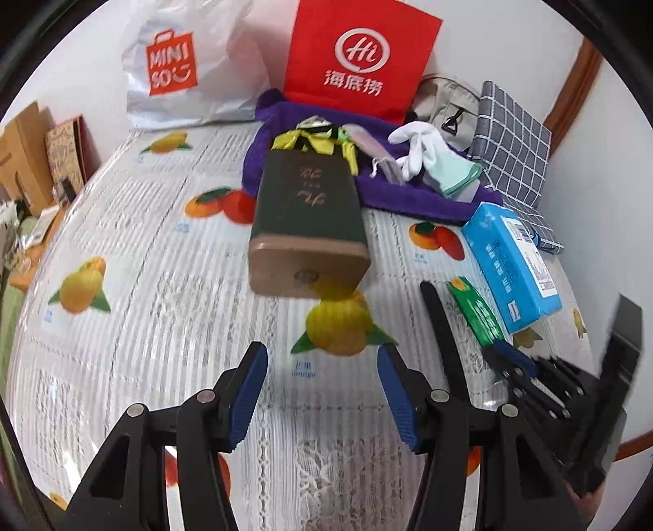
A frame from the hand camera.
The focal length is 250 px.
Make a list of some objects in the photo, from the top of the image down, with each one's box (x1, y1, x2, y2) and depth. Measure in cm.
1. beige bag: [413, 74, 480, 151], 34.7 cm
2. purple towel: [242, 89, 502, 224], 30.6 cm
3. white glove: [388, 121, 449, 182], 28.8 cm
4. cardboard box: [249, 149, 371, 300], 15.4 cm
5. blue box: [462, 203, 562, 334], 20.6 cm

